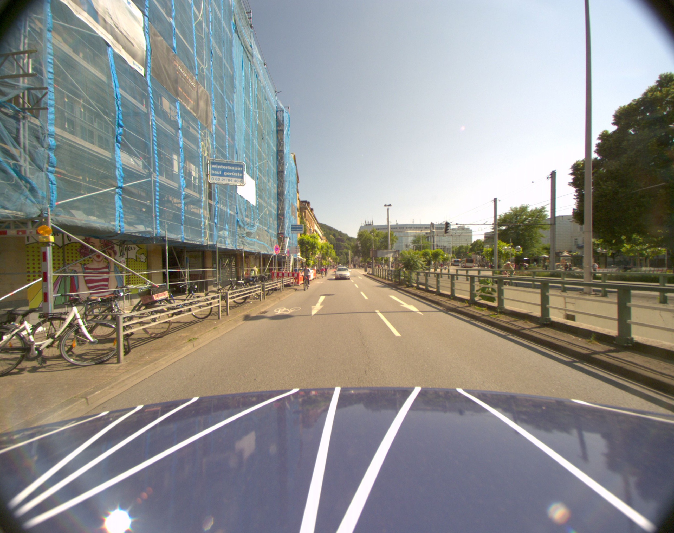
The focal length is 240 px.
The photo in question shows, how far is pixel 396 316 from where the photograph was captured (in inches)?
322

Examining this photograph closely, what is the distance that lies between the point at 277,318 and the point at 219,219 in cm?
886

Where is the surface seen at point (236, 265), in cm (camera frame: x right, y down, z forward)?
(-806, -33, 1876)

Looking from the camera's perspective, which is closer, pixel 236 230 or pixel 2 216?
pixel 2 216

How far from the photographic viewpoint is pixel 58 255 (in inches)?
273

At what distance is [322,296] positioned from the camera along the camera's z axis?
13.2 meters

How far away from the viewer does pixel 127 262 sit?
30.2 feet

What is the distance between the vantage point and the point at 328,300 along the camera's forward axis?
11.8 m

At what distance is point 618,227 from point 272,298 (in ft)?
90.9

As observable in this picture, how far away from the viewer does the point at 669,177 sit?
1602 cm

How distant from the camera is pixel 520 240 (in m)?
57.8

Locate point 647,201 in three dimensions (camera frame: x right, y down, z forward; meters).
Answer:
(22.26, -4.84, 17.02)

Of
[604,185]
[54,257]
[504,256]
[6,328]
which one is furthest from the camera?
[504,256]

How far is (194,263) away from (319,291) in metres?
7.88

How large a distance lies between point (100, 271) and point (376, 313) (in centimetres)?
970

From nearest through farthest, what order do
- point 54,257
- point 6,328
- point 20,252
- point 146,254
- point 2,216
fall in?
point 6,328 < point 2,216 < point 20,252 < point 54,257 < point 146,254

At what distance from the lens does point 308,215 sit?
196 feet

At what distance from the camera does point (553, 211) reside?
2220 cm

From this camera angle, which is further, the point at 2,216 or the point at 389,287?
the point at 389,287

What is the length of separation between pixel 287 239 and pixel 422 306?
19810mm

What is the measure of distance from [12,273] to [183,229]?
14.2ft

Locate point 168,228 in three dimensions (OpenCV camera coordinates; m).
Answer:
(-6.11, -1.47, 8.52)

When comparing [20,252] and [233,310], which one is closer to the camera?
[20,252]
